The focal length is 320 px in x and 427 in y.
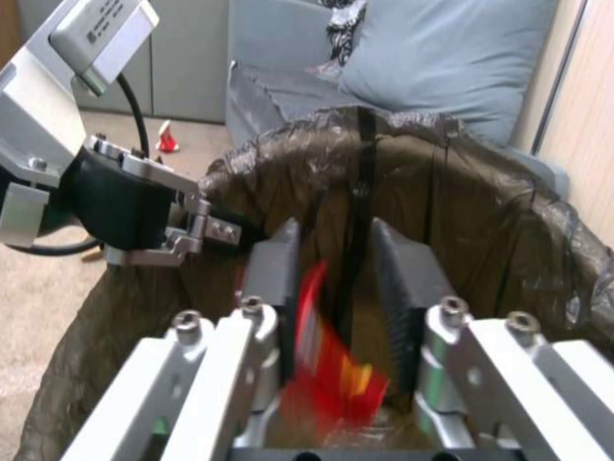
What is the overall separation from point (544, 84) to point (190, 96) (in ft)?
5.17

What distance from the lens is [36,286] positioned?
594 mm

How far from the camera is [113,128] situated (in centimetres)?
146.0

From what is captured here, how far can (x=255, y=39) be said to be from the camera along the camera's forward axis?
5.275ft

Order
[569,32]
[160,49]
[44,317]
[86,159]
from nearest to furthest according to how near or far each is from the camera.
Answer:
1. [86,159]
2. [44,317]
3. [569,32]
4. [160,49]

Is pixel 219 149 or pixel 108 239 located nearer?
pixel 108 239

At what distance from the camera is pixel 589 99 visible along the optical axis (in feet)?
2.82

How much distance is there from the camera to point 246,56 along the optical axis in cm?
161.4

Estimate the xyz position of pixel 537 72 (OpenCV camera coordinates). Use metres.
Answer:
(0.719, -0.370, 0.977)

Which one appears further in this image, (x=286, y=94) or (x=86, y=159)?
(x=286, y=94)

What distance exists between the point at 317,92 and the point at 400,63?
29.5 centimetres

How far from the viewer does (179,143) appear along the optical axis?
4.809 ft

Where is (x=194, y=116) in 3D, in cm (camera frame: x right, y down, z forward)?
(-62.0, -47.5, 175.5)

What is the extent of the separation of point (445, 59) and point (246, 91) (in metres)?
0.67

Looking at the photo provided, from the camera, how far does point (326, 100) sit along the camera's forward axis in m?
1.04

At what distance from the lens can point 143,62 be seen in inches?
63.43

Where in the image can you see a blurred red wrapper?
(327,370)

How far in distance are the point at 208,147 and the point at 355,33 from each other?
33.28 inches
